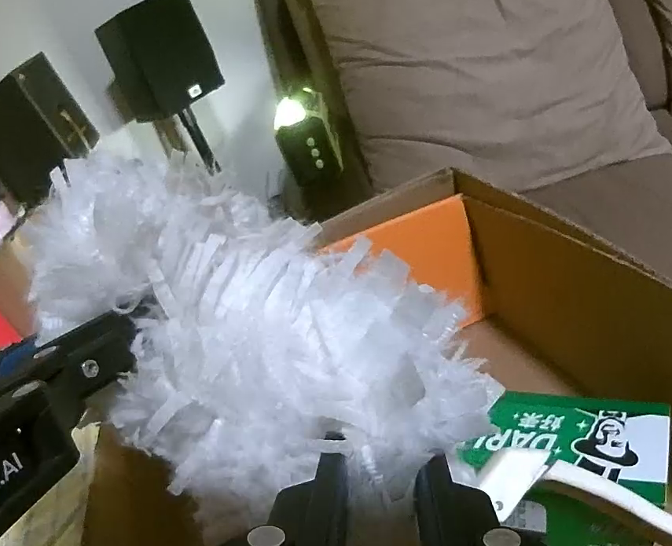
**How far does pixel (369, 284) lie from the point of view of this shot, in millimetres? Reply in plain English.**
The camera sees pixel (369, 284) at a depth of 131 millimetres.

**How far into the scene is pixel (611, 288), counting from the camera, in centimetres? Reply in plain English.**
From the viewpoint of this photo, pixel (611, 288) is 19.5 centimetres away.

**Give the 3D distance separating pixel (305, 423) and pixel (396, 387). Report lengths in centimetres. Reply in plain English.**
The segment joining pixel (305, 423) and pixel (396, 387) has a length of 2.4 centimetres.

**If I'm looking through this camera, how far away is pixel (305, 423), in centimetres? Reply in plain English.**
The distance from the camera to pixel (305, 423) is 11.2 centimetres.

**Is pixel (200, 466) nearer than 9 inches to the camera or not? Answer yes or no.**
Yes.

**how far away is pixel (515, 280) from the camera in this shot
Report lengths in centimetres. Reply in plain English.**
Pixel (515, 280) has a depth from the camera of 28.2 centimetres.

